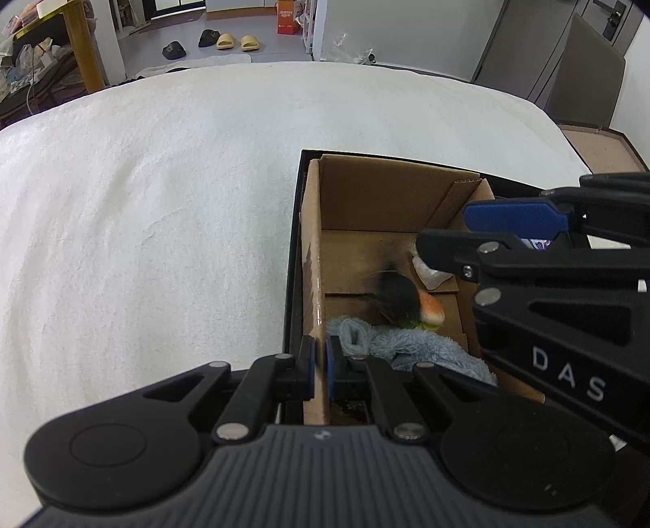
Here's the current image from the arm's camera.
Prompt: Camera-to-surface at (122, 318) range?
[A] 24.2 cm
[B] 46.8 cm
Response: A

Prompt: Camera-to-brown cardboard box at (390, 203) range?
[A] 47.9 cm
[B] 90.0 cm
[C] 25.5 cm
[D] 169.1 cm
Response: C

Prompt: Camera-to-surface at (373, 104) range?
[A] 76.1 cm
[B] 14.2 cm
[C] 24.8 cm
[D] 43.5 cm
Response: D

Prompt: Camera-to-surface at (113, 320) range?
[A] 39.7 cm
[B] 14.4 cm
[C] 23.9 cm
[D] 8.7 cm
Response: C

Prompt: Camera-to-surface at (247, 121) range?
[A] 38.7 cm
[B] 23.4 cm
Response: A

